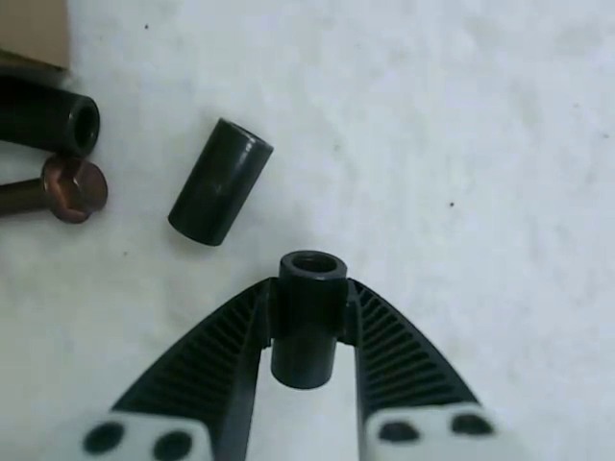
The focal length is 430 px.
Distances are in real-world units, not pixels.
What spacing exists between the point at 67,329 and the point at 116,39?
96 millimetres

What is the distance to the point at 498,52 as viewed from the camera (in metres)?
0.131

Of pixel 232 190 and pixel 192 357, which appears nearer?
pixel 192 357

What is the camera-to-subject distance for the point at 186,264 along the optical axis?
0.143 m

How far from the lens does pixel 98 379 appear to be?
152 millimetres

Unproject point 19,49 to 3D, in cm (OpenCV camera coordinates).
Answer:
(-7.0, -4.3, 10.2)

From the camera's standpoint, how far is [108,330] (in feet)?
0.486

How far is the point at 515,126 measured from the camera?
136mm

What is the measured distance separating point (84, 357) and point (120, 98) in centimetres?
8.8

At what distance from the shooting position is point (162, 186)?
0.138 meters

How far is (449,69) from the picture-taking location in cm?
13.2

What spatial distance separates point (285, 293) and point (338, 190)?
40 mm

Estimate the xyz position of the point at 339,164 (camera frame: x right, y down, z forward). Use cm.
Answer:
(0.8, -2.1, 13.7)

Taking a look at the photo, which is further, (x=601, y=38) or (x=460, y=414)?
(x=601, y=38)

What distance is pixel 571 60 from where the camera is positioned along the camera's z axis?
13.2 cm

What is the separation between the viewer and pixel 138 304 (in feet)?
0.480

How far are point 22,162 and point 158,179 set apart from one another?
4.2 cm

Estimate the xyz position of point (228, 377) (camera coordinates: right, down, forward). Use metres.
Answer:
(-0.018, 0.031, 0.091)

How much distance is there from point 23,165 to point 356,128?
105mm

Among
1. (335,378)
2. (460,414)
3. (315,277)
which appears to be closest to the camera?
(460,414)

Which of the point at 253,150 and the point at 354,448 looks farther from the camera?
the point at 354,448

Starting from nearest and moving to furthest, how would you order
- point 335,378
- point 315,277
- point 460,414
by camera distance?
point 460,414
point 315,277
point 335,378

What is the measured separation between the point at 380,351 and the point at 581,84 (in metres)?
0.105
